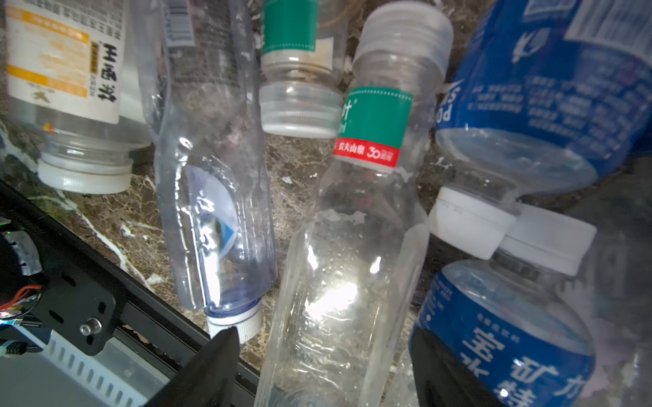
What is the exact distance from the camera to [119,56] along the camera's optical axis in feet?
0.37

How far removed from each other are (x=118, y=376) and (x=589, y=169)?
33.8cm

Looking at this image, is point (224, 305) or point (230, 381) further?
point (224, 305)

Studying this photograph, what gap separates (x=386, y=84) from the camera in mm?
92

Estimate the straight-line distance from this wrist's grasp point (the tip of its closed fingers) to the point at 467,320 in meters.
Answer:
0.06

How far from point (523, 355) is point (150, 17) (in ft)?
0.62

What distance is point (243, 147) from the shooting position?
0.372 feet

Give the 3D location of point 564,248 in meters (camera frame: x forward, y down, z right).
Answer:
(0.092, 0.014, 0.097)

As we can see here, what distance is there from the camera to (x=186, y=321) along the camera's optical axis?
0.612ft

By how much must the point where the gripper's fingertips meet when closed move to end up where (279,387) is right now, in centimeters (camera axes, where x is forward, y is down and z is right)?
(1.3, 2.8, -2.0)

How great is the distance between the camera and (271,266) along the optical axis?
0.14 meters

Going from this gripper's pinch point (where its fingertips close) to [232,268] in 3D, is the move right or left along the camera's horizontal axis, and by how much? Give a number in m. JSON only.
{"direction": "left", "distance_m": 0.046}

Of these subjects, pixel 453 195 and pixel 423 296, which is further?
pixel 423 296

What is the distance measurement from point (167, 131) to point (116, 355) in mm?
216

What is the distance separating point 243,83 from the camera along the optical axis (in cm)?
11.0

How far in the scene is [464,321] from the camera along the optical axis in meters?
0.10

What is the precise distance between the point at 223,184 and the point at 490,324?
0.13 m

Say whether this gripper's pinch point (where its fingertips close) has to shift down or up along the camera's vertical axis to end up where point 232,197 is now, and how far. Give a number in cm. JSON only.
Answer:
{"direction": "up", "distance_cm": 5.6}

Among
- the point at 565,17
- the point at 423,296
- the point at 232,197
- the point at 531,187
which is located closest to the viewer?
the point at 565,17

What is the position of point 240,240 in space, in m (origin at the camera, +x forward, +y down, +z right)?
(0.119, 0.015, -0.043)

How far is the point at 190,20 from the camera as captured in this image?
9.2 centimetres

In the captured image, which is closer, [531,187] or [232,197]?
[531,187]

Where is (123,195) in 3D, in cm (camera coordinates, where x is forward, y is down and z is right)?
(17.5, -1.1, -15.3)

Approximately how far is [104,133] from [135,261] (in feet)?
0.35

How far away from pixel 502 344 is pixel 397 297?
1.61 inches

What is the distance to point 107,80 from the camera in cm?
11.2

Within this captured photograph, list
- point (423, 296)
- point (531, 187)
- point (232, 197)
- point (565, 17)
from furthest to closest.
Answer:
point (423, 296), point (232, 197), point (531, 187), point (565, 17)
